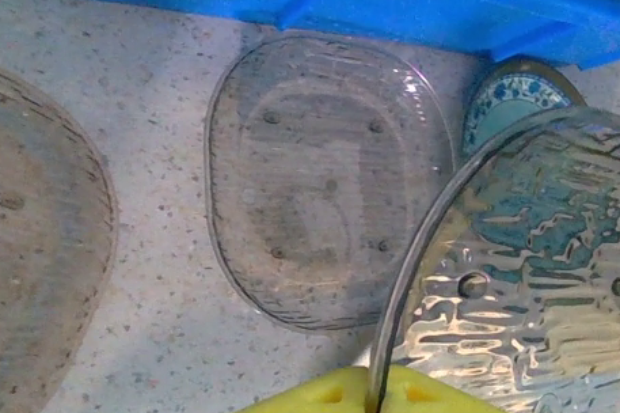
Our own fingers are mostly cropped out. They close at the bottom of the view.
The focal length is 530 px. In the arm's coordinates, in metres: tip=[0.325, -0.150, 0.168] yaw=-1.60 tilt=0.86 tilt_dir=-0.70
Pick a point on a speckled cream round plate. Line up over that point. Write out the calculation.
Speckled cream round plate: pixel (22, 201)
Going straight down, the gripper lands at: (153, 336)
Offset right in the image ~ -0.052 m
Offset up in the image ~ 0.052 m
Image right, in the arm's axes = (cos(yaw), sin(yaw)) = (cos(-1.60), sin(-1.60)) = (-0.029, -1.000)
Image up, in the arm's axes = (-sin(yaw), cos(yaw)) = (1.000, -0.029)
Move = offset right * image right + offset up * image up = -0.052 * (-0.029, -1.000) + 0.052 * (1.000, -0.029) = (0.054, 0.050) m
Goal = tip + move = (0.325, -0.150) + (0.054, 0.050) = (0.379, -0.100) m
Length of the move = sqrt(0.054**2 + 0.050**2) = 0.074 m
Lined up before the move (within 0.02 m)? 0.074 >= 0.02, so no
